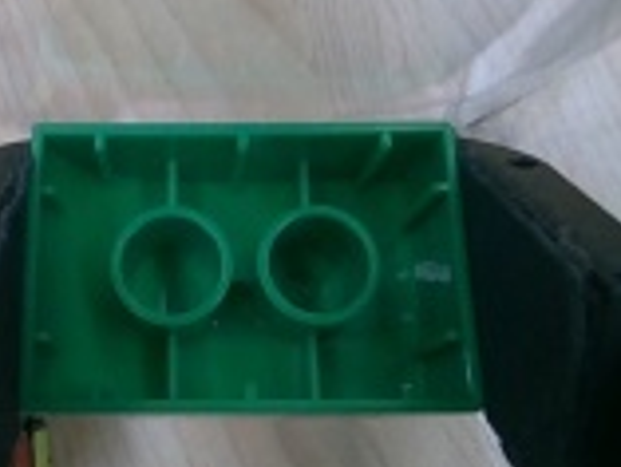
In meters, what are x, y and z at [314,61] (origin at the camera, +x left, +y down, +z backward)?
(-0.001, -0.043, -0.214)

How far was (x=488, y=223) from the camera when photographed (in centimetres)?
9.3

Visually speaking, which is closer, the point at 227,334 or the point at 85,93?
the point at 227,334

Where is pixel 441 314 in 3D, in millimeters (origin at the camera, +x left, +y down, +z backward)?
(-14, 9, -98)

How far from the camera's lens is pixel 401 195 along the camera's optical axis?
10.6 cm

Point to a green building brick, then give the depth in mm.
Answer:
(251, 267), 99 mm

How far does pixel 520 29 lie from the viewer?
0.222m

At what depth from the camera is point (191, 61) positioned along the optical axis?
0.689ft

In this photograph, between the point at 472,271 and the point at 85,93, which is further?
the point at 85,93

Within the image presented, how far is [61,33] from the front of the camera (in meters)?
0.207

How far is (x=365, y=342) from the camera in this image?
0.325ft

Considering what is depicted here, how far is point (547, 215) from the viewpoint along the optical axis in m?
0.086

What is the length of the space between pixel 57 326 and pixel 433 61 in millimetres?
146

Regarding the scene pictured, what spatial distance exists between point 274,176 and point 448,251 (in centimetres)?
2.2

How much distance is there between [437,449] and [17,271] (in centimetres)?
13.4

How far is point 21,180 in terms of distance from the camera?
0.093 metres

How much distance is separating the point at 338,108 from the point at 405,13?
0.101 feet
